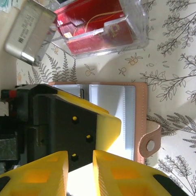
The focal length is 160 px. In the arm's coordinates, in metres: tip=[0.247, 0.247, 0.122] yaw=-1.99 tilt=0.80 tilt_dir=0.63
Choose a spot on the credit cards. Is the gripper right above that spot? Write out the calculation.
Credit cards: at (98, 24)
Where the gripper would land: (117, 139)
Error right in the image ≈ -0.037 m
Error up in the image ≈ 0.106 m
Image right, in the arm's axes = (cos(yaw), sin(yaw)) = (cos(-1.99), sin(-1.99)) = (-0.407, -0.913)
Image up, in the arm's axes = (-sin(yaw), cos(yaw)) = (0.913, -0.407)
Move = error right × image right + error up × image up = -0.037 × (-0.407, -0.913) + 0.106 × (0.913, -0.407) = (0.112, -0.009) m
Target = tip + move = (0.247, 0.247) + (0.112, -0.009) = (0.359, 0.238) m
Distance to move = √(0.112² + (-0.009)²) = 0.112 m
Lined up (within 0.02 m)? 0.112 ≥ 0.02, so no
